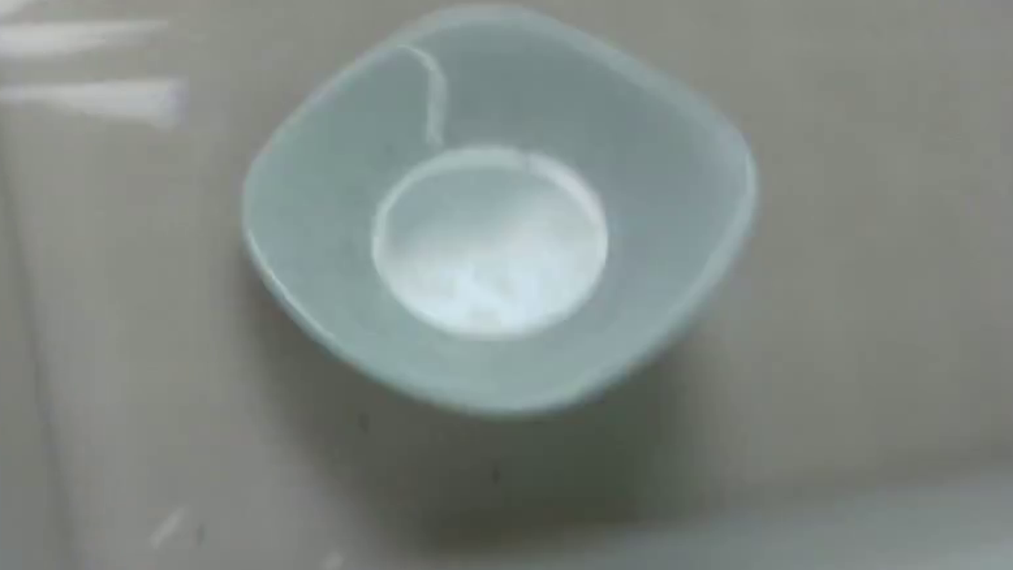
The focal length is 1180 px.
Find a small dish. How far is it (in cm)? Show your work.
Location: (503, 181)
Edges: (327, 82), (670, 340)
Size in the image = √((670 − 327)² + (340 − 82)²) = 429 px
Physical size ≈ 11.9 cm
Distance = focal length × physical size / size in the image = 1180 × 11.9 / 429 = 32.7 cm
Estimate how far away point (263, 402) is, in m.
0.318
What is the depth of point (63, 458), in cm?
30.5
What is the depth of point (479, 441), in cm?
32.9
